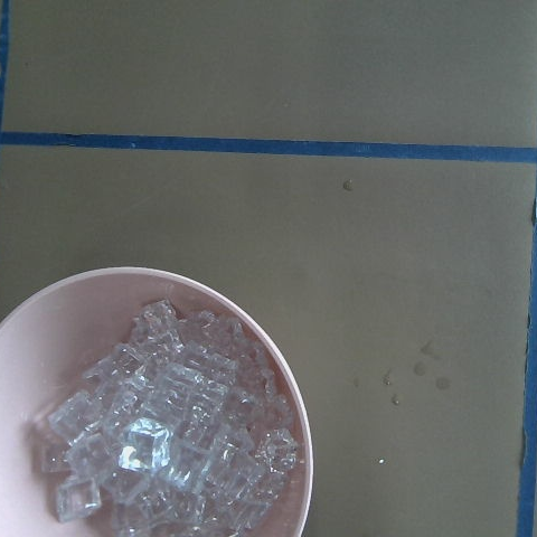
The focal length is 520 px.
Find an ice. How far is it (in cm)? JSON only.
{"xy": [78, 495], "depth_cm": 32.7}
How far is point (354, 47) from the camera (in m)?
0.36
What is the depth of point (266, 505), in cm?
31.7
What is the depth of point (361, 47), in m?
0.36
